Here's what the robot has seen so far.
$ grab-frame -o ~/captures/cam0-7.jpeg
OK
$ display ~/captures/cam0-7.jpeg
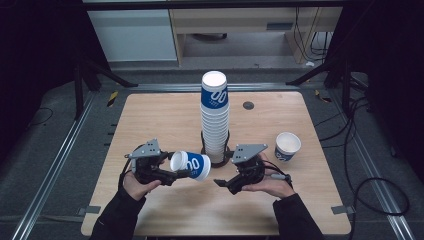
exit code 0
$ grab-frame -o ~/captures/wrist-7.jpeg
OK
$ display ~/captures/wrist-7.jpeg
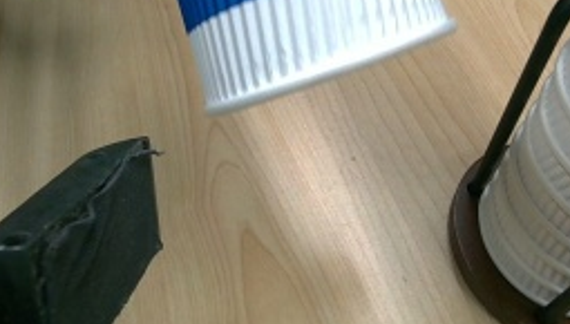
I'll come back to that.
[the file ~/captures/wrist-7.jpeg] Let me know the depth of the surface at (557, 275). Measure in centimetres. 17.5 cm
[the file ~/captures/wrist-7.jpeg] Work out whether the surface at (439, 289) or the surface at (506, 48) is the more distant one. the surface at (506, 48)
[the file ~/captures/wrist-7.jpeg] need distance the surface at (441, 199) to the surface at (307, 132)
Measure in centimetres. 8.0 cm
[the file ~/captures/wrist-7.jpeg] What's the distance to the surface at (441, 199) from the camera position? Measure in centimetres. 24.2 cm
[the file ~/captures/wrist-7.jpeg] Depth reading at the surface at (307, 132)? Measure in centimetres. 27.0 cm
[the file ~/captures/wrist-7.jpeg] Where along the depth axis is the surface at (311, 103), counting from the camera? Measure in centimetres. 28.3 cm
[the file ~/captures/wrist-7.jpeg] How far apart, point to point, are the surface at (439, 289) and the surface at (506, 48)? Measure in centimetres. 17.8 cm
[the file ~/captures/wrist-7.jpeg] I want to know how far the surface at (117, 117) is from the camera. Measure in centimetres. 28.1 cm
